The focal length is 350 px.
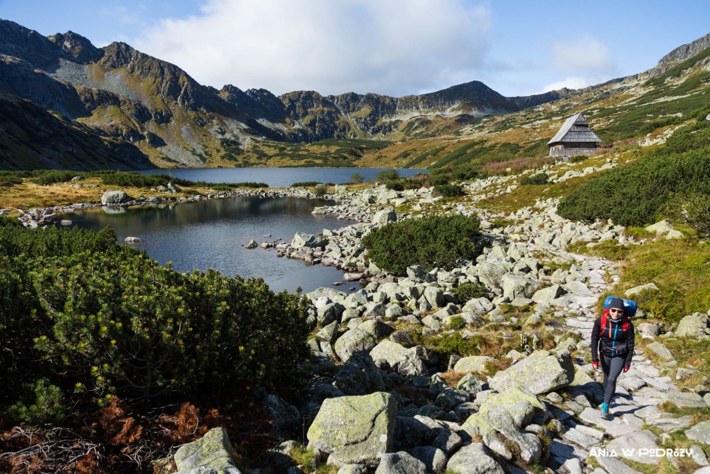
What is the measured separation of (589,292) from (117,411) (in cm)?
1772

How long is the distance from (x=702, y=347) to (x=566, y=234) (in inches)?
603

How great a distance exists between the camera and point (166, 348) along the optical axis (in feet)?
20.5

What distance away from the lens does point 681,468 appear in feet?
20.2

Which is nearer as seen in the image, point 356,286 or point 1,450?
point 1,450

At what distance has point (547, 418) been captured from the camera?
7867mm

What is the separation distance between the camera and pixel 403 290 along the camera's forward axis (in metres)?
19.3

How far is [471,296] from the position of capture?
18.2 meters

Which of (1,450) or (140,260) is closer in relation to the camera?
(1,450)

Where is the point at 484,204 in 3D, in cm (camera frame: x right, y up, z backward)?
(1657, 417, -4500)

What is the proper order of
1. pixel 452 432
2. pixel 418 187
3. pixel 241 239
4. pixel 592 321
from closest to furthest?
pixel 452 432
pixel 592 321
pixel 241 239
pixel 418 187

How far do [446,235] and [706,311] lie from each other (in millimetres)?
16419

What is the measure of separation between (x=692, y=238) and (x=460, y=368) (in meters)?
14.2

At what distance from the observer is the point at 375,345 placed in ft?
43.0

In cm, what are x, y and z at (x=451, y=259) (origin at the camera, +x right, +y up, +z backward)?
(709, -168, -2577)

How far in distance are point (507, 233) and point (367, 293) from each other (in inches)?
669

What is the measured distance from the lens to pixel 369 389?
9.11 metres

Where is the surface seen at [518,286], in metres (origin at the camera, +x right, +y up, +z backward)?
(7.92, -2.42, -17.05)

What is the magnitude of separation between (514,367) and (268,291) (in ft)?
23.8

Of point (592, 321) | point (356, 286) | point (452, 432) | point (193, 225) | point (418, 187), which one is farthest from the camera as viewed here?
point (418, 187)

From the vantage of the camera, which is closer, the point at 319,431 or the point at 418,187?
the point at 319,431

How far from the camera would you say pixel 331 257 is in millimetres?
34531

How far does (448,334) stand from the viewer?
1398cm
